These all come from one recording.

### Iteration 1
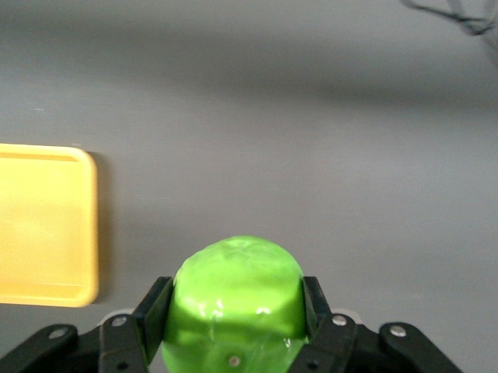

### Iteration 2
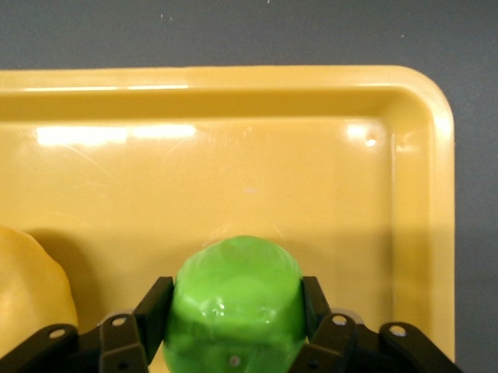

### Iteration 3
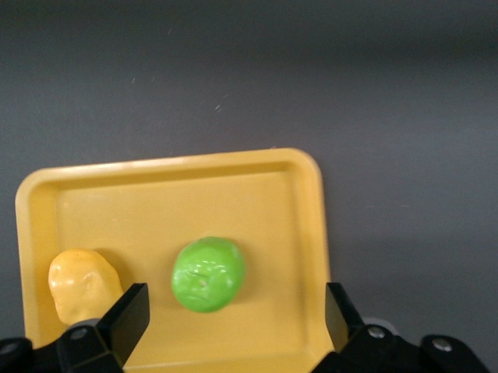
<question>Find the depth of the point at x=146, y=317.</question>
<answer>Somewhere near 14.9 centimetres.</answer>
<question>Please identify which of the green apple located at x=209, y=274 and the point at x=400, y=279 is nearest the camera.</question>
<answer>That's the green apple located at x=209, y=274.</answer>
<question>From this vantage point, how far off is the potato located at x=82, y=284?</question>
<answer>The depth is 29.5 centimetres.</answer>
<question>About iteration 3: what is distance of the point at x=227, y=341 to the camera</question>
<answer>Looks like 35.2 centimetres.</answer>
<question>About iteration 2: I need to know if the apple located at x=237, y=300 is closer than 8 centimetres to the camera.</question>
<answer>No.</answer>
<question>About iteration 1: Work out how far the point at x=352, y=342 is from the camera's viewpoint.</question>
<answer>It's roughly 10.0 centimetres from the lens.</answer>
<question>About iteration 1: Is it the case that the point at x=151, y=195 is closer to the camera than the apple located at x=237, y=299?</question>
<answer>No.</answer>
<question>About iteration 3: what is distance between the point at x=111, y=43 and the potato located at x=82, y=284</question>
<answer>Straight line: 27.0 centimetres.</answer>
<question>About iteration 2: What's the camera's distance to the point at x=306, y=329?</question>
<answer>Close to 13.4 centimetres.</answer>
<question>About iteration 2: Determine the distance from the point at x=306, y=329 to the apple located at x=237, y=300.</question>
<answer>3.4 centimetres or so.</answer>
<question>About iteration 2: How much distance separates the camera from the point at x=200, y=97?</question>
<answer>It's roughly 17.5 centimetres from the lens.</answer>
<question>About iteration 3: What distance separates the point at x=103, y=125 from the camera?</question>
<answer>Estimated at 34.8 centimetres.</answer>
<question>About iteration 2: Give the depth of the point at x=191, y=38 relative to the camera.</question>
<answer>It's about 19.8 centimetres away.</answer>
